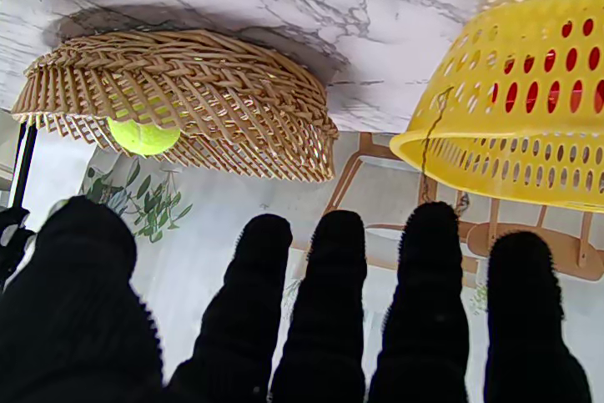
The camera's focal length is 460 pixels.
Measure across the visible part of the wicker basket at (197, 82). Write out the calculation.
Actual size ≈ 24.1 cm
Opposite edges: (31, 66), (334, 124)
Apparent size = √((334 - 31)² + (124 - 66)²) = 309 px
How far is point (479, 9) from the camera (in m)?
0.21
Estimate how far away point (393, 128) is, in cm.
45.9
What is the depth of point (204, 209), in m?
0.91
